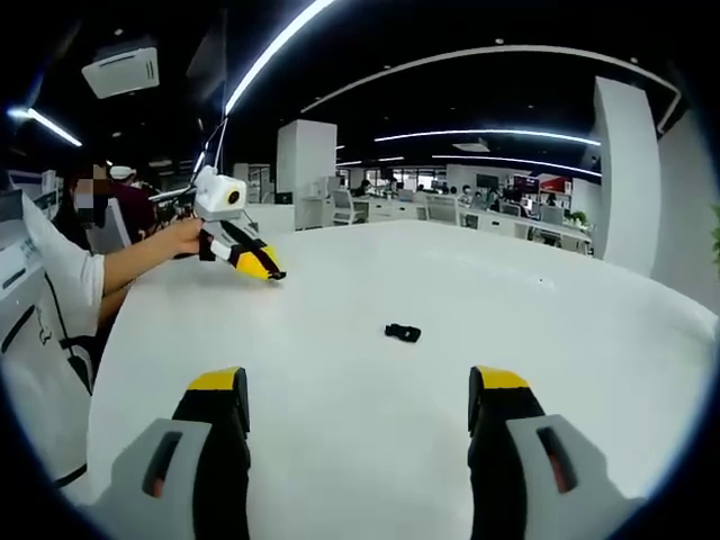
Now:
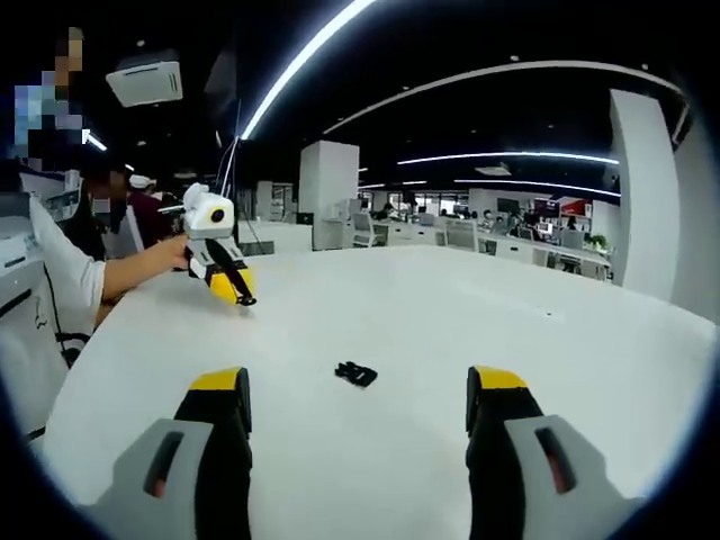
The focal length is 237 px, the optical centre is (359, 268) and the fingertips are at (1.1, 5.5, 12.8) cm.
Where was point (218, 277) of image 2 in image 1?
[246, 256]
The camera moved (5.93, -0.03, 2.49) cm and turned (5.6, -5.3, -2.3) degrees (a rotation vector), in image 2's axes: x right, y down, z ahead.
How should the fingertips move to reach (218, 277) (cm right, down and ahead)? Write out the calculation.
Same point in image 1: (246, 256)
Lens distortion: too large to triangulate
Depth ≈ 28.0 cm
Right of the camera ≈ -19.0 cm
Down from the camera ≈ 1.2 cm
Offset = (right, down, depth) - fingertips = (-19.0, 1.2, 28.0) - (1.1, 5.5, 12.8) = (-20.1, -4.3, 15.2) cm
Would the fingertips close on that exact spot? no
